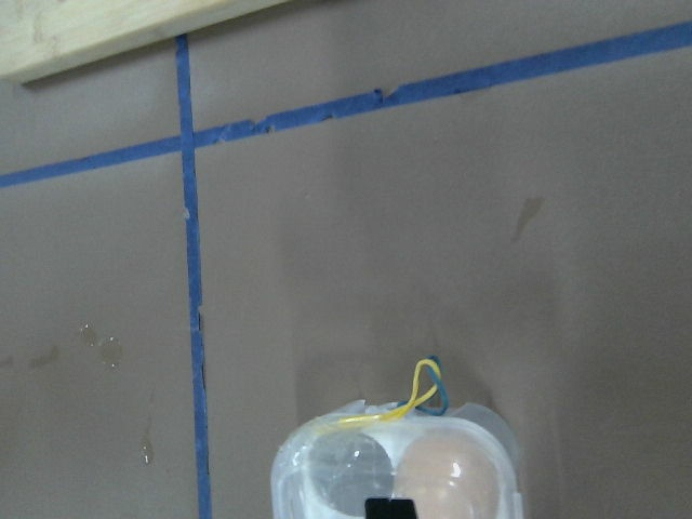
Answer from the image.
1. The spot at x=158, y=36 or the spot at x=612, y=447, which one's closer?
the spot at x=612, y=447
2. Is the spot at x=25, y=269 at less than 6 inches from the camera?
nope
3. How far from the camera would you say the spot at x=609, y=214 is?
8.4 inches
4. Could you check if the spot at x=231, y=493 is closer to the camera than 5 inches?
nope
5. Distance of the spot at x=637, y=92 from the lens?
8.3 inches
